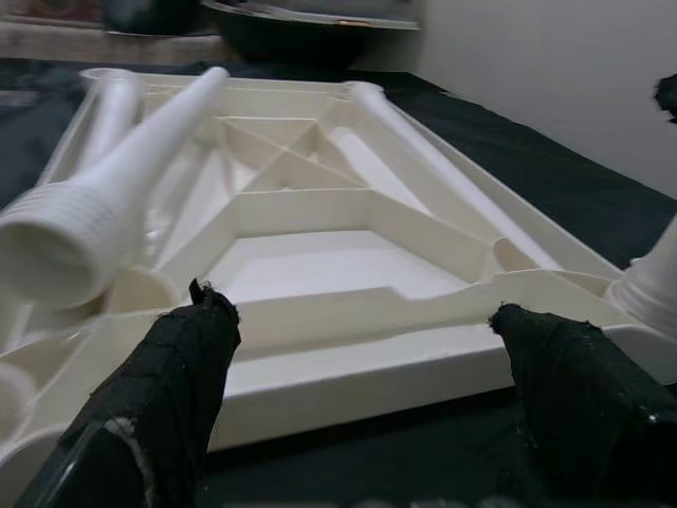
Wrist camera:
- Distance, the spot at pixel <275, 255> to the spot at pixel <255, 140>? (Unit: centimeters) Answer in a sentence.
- The direct distance between the spot at pixel <275, 255> and the spot at pixel <255, 140> works out to 13.5 cm.
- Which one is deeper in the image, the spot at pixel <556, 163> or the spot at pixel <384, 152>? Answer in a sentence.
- Of the spot at pixel <384, 152> and the spot at pixel <556, 163>, the camera is farther from the spot at pixel <556, 163>.
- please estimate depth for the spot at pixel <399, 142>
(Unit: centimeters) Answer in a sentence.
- Looking through the camera, the spot at pixel <399, 142> is about 40.4 cm away.
